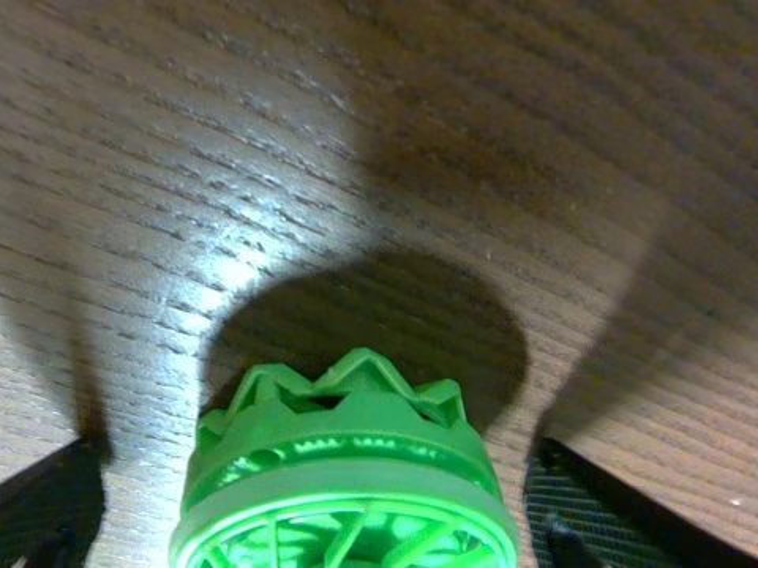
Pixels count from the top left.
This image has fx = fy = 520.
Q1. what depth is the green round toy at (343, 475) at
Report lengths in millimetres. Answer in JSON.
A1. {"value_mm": 62}

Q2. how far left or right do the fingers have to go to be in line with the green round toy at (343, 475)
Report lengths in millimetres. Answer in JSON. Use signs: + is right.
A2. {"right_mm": 5}

